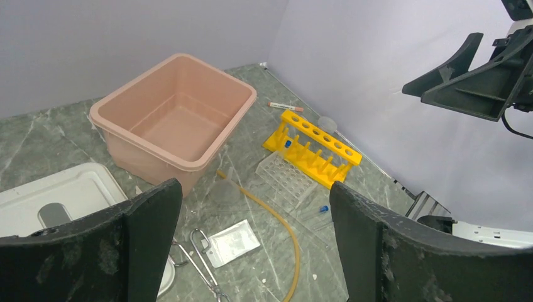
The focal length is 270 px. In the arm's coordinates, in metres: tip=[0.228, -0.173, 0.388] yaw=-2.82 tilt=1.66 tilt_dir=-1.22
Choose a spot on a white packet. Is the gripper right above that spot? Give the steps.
White packet: pixel (234, 241)
Spot straight below the gripper: below the image
Offset right in the image ≈ 0.065 m
Offset up in the image ≈ 0.148 m
Image right, in the arm's axes = (cos(yaw), sin(yaw)) = (cos(-2.82), sin(-2.82)) = (-0.949, -0.316)
Image up, in the arm's axes = (-sin(yaw), cos(yaw)) = (0.316, -0.949)
Move = offset right × image right + offset up × image up = 0.065 × (-0.949, -0.316) + 0.148 × (0.316, -0.949) = (-0.015, -0.161) m
Target = tip + move = (0.228, -0.173) + (-0.015, -0.161) = (0.213, -0.334) m
Distance to move = √((-0.015)² + (-0.161)²) = 0.162 m
Lined up (within 0.02 m)? 0.162 ≥ 0.02, so no
